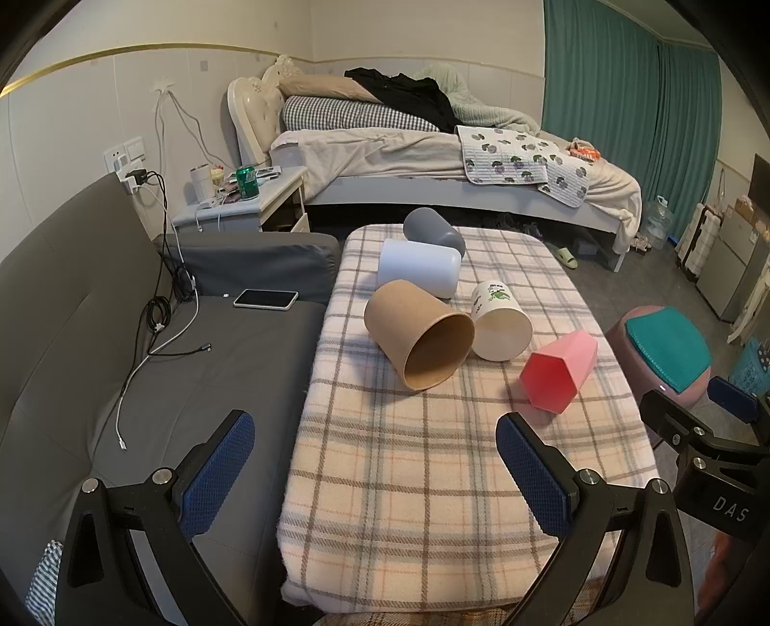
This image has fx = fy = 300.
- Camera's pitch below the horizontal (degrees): 41
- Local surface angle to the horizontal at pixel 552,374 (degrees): 82
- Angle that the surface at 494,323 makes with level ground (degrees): 80
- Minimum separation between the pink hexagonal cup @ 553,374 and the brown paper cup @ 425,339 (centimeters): 6.0
